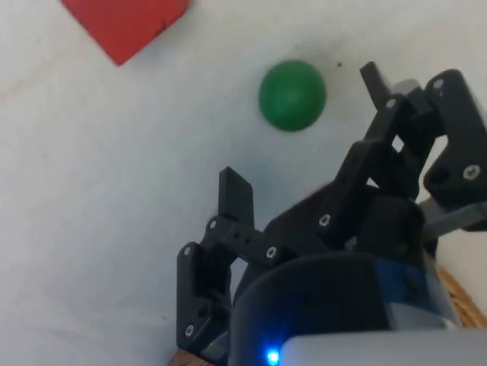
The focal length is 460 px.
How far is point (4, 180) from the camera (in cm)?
36.5
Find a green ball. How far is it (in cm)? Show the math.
Location: (291, 94)
Endpoints: (292, 59), (292, 131)
Span in pixels = 131 − 59 = 72 px
Physical span ≈ 4.3 cm
Depth = focal length × physical span / span in pixels = 460 × 4.3 / 72 = 27.5 cm
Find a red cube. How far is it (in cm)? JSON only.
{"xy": [125, 23], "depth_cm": 24.4}
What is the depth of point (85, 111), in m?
0.329
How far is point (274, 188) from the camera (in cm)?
36.7
